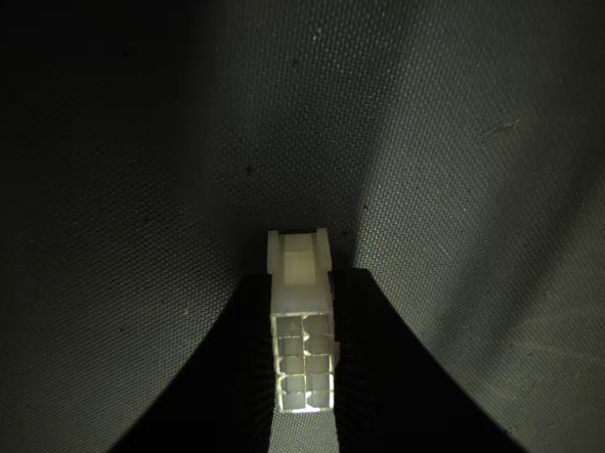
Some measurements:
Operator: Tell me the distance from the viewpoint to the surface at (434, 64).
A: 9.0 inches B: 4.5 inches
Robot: B
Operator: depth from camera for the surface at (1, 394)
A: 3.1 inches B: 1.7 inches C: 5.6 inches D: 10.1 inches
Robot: C
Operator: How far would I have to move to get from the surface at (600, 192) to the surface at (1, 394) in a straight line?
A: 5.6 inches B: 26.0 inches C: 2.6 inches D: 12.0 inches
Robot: A
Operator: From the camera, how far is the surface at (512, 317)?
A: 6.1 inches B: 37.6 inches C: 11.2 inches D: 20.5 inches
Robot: A
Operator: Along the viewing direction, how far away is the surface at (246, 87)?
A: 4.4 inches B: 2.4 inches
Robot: A
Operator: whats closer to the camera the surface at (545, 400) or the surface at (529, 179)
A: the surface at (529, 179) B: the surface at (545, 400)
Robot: A
